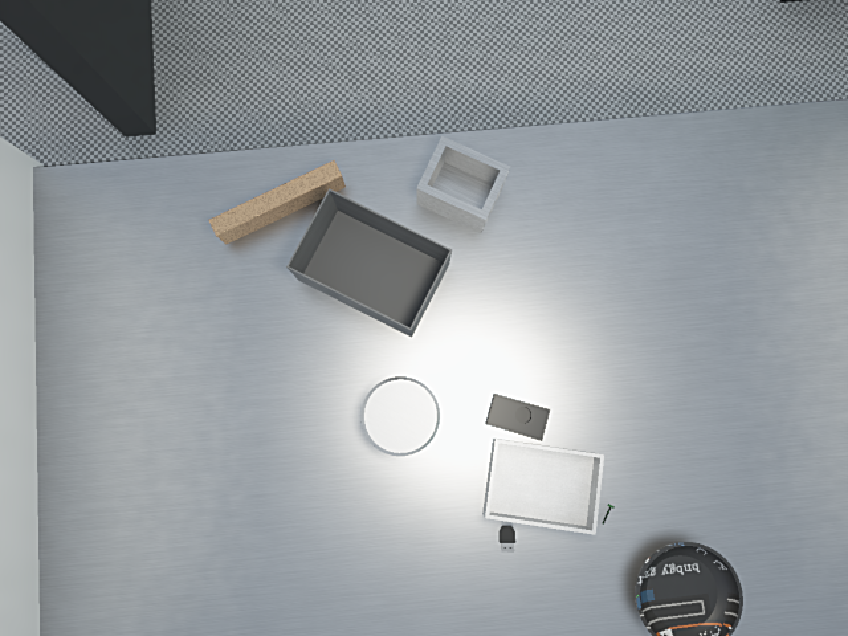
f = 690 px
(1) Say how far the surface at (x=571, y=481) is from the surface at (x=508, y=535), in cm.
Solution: 9.1
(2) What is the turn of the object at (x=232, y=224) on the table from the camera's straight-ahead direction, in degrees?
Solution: 61
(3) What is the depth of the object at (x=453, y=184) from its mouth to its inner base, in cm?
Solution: 4.9
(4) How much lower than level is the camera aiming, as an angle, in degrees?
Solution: 82
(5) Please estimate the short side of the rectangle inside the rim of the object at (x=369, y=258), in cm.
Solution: 9.1
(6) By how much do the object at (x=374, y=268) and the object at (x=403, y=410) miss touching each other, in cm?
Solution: 4.5
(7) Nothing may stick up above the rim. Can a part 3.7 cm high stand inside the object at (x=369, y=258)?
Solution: Yes
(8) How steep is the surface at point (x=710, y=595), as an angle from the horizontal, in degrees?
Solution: 1
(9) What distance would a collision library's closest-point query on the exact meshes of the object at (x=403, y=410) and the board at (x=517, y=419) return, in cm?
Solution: 5.0
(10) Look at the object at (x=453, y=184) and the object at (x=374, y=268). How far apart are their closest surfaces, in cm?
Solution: 4.7
